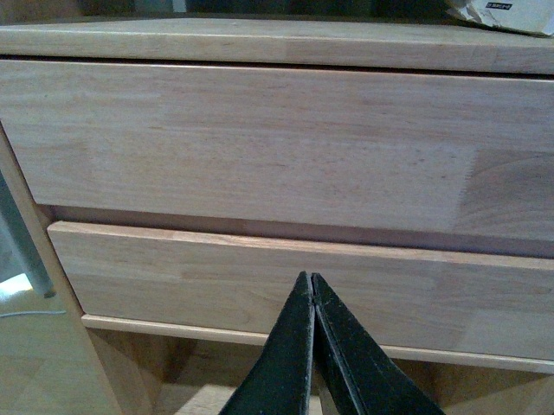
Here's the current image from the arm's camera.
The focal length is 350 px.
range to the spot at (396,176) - 276 mm
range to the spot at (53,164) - 304 mm
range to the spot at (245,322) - 389 mm
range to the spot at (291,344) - 70 mm
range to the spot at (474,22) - 353 mm
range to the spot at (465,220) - 293 mm
